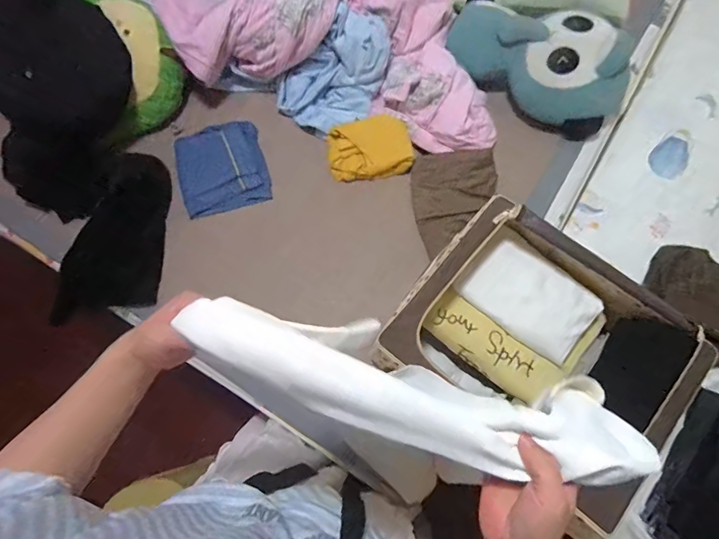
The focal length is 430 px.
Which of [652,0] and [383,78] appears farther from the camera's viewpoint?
[652,0]

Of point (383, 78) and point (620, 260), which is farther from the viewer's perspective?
point (383, 78)

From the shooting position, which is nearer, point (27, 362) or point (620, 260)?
point (620, 260)

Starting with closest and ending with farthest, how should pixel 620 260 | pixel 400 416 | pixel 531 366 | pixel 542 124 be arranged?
pixel 400 416 < pixel 531 366 < pixel 620 260 < pixel 542 124

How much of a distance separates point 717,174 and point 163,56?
156.8 centimetres

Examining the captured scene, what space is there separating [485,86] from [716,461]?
1.061 metres

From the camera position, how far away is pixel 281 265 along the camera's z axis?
117.7 cm

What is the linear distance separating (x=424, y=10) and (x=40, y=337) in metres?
1.467

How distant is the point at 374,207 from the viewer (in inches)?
47.25

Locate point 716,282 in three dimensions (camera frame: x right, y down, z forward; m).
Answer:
(0.842, 0.030, 1.005)

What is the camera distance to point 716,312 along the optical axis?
98.4 centimetres

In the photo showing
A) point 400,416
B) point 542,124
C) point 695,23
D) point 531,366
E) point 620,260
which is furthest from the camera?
point 695,23

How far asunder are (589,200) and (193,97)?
119.0 cm

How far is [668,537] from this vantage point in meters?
0.855

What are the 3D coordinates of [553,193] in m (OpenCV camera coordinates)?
(0.523, -0.204, 1.149)

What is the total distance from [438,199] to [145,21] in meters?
0.953

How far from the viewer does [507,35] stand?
47.76 inches

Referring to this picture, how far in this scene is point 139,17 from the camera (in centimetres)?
120.6

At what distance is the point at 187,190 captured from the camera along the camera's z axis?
1178mm

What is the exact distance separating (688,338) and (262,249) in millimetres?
983

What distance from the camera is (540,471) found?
328 mm

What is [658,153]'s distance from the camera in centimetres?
119.4

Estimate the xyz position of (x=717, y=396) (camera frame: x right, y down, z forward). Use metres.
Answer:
(0.773, 0.273, 0.919)
